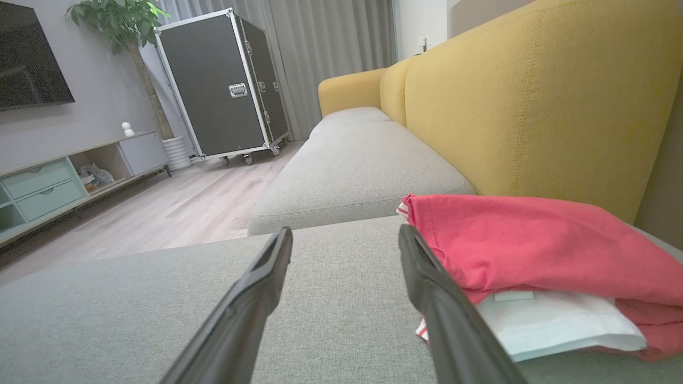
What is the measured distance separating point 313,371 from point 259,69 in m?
2.931

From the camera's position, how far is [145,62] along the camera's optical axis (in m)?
2.901

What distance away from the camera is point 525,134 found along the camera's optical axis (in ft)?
1.582

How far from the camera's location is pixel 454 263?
19.0 cm

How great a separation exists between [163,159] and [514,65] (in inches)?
122.81

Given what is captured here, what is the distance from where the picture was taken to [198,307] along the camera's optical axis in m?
0.280

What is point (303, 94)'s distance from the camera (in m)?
3.429

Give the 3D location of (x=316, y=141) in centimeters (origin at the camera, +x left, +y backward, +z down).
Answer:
(12.0, -122.5, -33.4)

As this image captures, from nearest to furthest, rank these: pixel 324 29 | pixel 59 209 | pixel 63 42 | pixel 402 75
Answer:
1. pixel 402 75
2. pixel 59 209
3. pixel 63 42
4. pixel 324 29

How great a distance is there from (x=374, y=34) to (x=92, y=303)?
367.8 centimetres

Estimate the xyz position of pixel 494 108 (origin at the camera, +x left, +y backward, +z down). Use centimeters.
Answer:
(-31.2, -52.9, -21.5)

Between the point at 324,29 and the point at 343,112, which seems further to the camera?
the point at 324,29

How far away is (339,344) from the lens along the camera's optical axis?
21.4cm

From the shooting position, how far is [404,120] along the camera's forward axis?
61.52 inches

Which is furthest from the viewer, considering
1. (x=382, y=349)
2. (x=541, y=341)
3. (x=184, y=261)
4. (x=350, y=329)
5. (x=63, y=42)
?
(x=63, y=42)

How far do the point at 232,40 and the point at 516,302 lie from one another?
273.2 cm

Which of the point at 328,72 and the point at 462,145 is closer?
the point at 462,145

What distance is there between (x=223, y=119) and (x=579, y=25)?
8.643 ft

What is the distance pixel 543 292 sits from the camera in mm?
187

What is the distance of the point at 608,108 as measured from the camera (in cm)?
43.3

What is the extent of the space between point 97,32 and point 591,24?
378.4 cm

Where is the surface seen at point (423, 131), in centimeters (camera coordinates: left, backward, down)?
(-34.7, -111.0, -34.6)
